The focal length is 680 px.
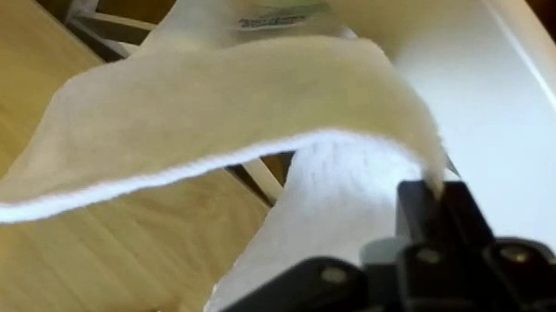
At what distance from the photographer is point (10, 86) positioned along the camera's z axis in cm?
40.1

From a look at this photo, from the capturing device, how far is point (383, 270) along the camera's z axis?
13.1 centimetres

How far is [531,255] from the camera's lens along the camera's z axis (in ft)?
0.41

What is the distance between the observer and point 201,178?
1.407 ft

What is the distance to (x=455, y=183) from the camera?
0.16 metres

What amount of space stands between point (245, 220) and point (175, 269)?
52 mm

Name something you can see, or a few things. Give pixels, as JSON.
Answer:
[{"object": "towel", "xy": [236, 94]}, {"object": "curved top rail", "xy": [515, 76]}]

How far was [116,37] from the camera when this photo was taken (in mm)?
597

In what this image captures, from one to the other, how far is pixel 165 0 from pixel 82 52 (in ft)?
2.42

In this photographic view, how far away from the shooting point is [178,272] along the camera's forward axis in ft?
1.40

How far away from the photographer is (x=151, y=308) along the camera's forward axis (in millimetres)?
423

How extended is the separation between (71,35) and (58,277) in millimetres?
143

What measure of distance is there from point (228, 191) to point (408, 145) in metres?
0.27

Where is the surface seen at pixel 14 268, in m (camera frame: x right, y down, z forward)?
(-0.152, 0.065, 0.404)

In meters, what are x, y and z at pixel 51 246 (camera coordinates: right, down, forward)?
(-0.133, 0.053, 0.409)
